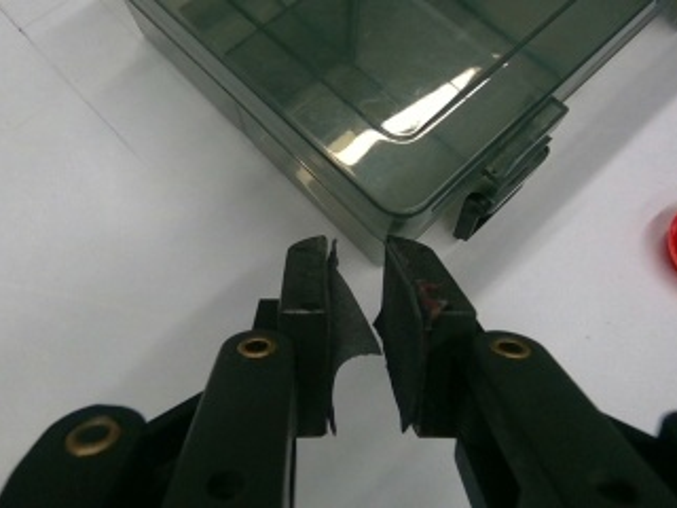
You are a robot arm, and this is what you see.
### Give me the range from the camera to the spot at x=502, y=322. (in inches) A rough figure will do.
5 inches

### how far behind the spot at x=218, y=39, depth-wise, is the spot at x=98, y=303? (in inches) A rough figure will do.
1 inch

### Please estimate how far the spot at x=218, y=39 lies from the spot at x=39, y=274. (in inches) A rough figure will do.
4 inches

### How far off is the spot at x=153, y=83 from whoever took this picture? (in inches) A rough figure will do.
6 inches

